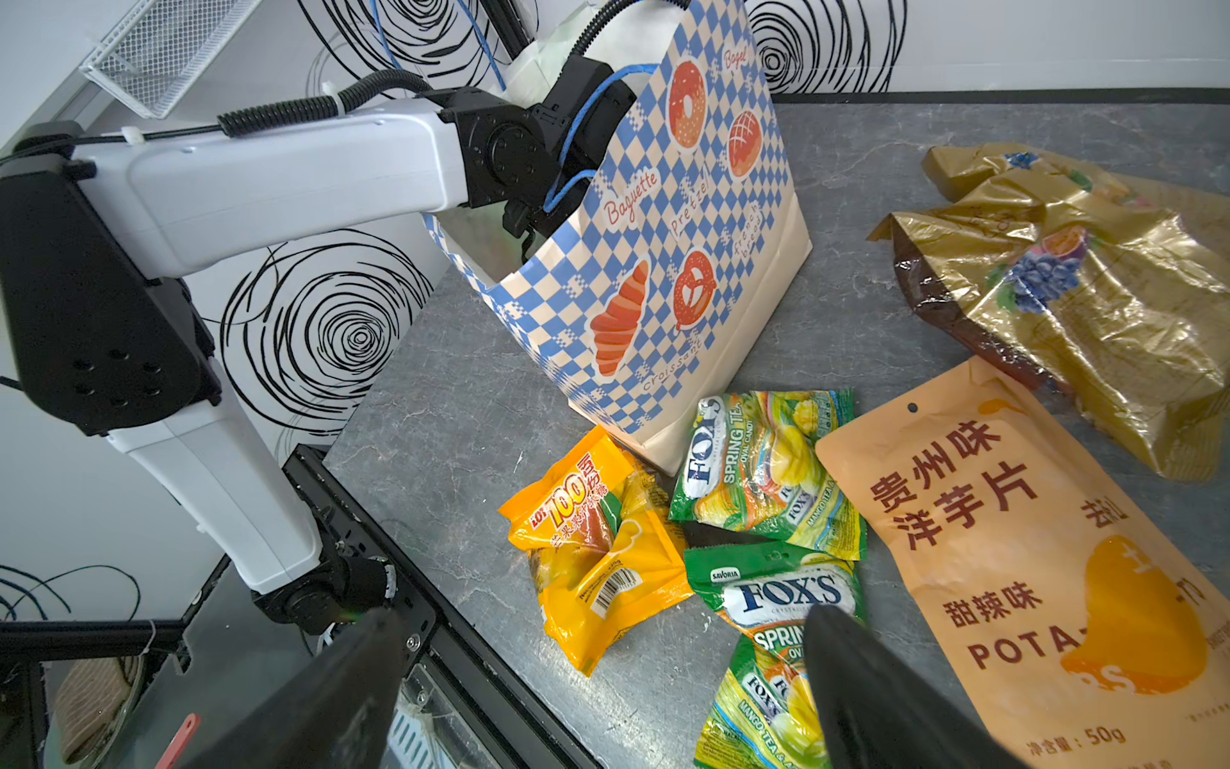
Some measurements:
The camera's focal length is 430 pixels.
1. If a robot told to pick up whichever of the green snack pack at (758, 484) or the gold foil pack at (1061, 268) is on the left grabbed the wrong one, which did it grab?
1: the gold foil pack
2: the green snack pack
1
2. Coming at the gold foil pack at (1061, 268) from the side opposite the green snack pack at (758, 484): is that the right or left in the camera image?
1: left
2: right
2
